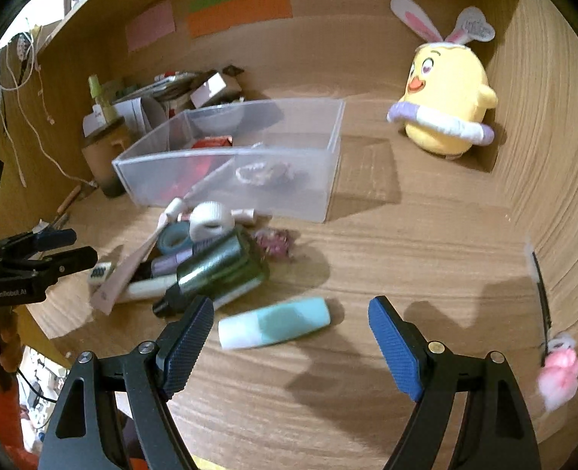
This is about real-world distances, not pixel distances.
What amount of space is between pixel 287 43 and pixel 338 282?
404 mm

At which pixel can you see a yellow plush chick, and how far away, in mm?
(445, 103), 205 mm

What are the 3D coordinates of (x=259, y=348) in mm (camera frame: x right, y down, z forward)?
(-19, 73, 139)

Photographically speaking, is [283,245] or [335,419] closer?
[335,419]

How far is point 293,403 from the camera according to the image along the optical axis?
0.111m

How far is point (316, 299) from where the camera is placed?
147 millimetres

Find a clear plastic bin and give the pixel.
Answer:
[293,192]

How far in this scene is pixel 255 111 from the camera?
297 mm

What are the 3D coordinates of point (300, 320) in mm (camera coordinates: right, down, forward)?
(7, 52, 137)

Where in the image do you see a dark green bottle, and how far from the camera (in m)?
(217, 270), 0.137 m

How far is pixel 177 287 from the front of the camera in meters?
0.147

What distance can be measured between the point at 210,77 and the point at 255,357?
0.420 metres

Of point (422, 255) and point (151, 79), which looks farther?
point (151, 79)

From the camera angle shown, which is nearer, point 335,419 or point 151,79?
point 335,419

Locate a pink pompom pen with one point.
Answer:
(556, 371)

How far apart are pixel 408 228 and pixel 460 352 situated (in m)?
0.120

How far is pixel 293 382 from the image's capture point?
0.121 metres

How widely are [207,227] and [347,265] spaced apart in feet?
0.376

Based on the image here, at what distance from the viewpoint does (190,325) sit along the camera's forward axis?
8.3 cm

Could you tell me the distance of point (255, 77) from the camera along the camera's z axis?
0.373 meters

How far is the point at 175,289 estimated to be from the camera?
0.147m
